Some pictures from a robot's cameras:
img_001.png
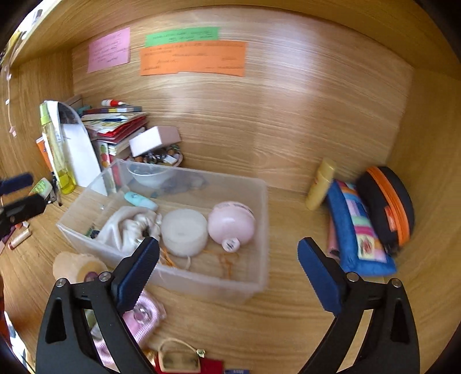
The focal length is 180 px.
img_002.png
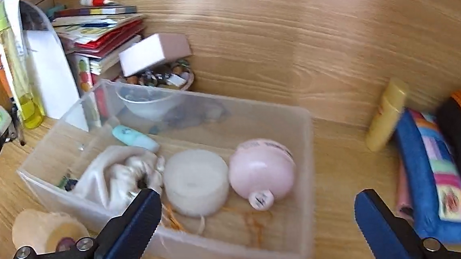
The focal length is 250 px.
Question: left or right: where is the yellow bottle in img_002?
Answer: Right

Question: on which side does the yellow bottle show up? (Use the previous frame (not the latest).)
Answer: Right

